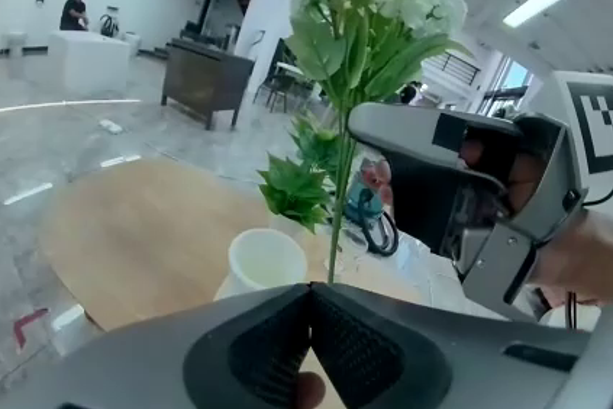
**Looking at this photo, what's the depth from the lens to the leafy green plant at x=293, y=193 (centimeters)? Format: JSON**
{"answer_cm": 47}

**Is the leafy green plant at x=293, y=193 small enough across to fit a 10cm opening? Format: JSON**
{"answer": false}

